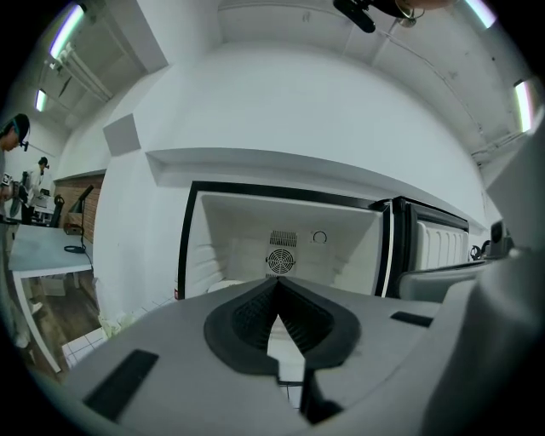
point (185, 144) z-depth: 47.3 cm
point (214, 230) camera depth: 29.6 cm
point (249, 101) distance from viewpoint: 50.7 cm
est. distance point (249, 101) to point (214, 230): 64.1 cm
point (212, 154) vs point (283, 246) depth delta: 12.1 cm
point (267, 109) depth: 50.1 cm
